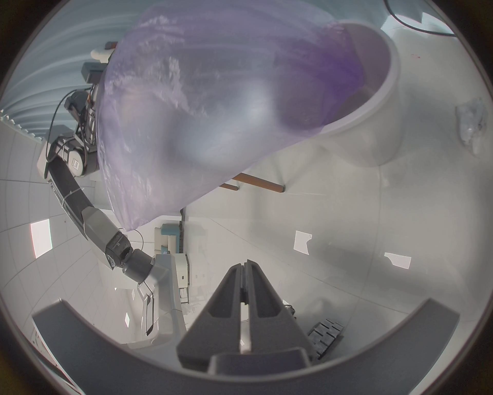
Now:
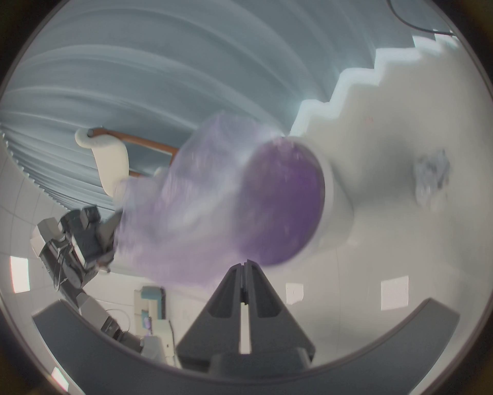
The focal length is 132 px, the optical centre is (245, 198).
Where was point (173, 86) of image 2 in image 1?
out of view
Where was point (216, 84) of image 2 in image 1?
out of view
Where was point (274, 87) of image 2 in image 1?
out of view
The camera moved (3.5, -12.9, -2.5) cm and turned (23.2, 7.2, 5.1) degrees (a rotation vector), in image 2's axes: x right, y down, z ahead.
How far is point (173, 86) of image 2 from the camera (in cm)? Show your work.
In image 1: out of view, so can't triangulate
Depth by eye ~ 33.2 cm
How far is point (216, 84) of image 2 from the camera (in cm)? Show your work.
In image 1: out of view, so can't triangulate
Depth by eye ~ 33.3 cm
